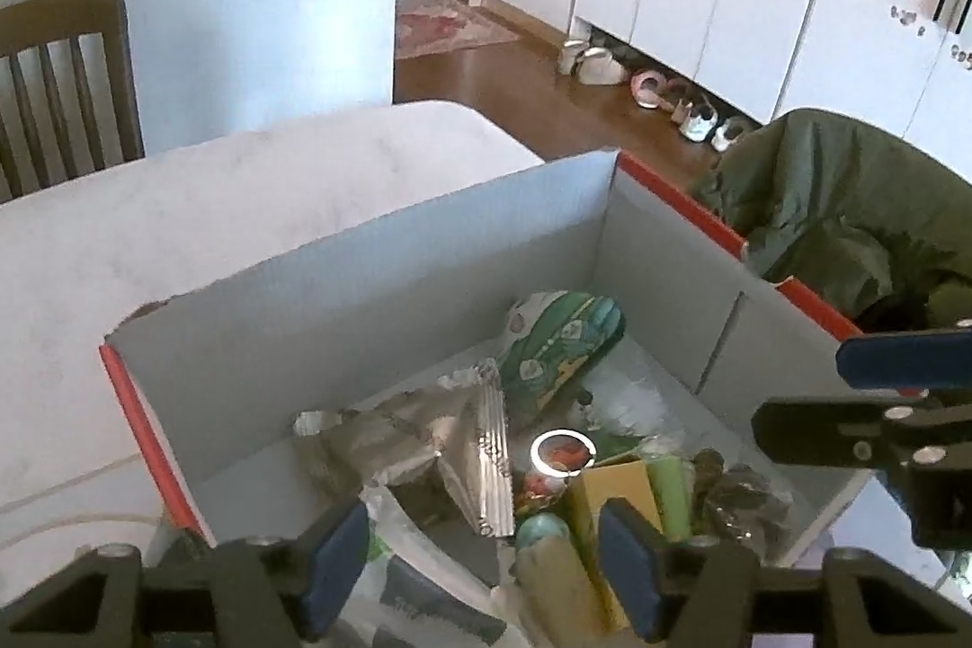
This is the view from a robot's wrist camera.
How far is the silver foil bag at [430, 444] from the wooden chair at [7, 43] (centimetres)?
approximately 98.3 centimetres

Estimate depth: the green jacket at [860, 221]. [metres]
approximately 0.644 metres

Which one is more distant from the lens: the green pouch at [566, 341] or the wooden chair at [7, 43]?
the wooden chair

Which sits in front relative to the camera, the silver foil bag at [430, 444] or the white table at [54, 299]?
the silver foil bag

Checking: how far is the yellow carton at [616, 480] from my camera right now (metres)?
approximately 0.281 metres

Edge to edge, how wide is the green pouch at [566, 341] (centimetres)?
approximately 6.5 centimetres

